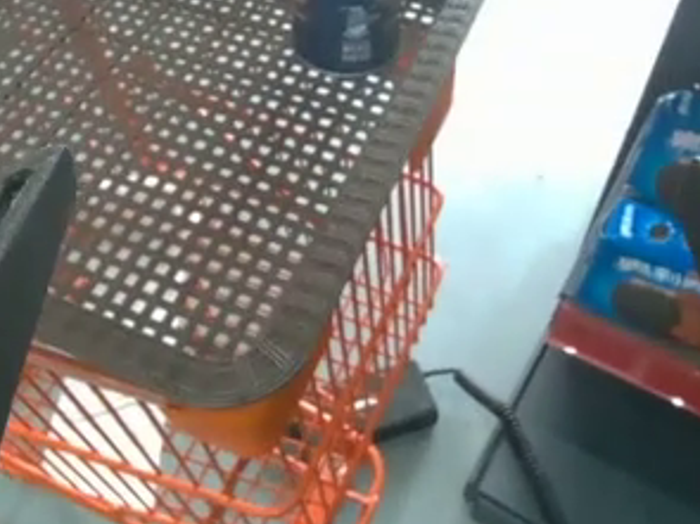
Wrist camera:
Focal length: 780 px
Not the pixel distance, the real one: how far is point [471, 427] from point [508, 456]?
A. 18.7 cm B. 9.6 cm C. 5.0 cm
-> B
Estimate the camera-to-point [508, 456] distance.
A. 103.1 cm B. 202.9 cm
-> A
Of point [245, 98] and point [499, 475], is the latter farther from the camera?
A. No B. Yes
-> B
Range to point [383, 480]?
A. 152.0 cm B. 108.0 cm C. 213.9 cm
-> B
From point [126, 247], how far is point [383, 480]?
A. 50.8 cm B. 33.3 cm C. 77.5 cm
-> C
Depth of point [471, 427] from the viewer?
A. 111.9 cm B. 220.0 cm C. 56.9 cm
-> A
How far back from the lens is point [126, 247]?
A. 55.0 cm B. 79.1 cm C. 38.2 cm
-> C
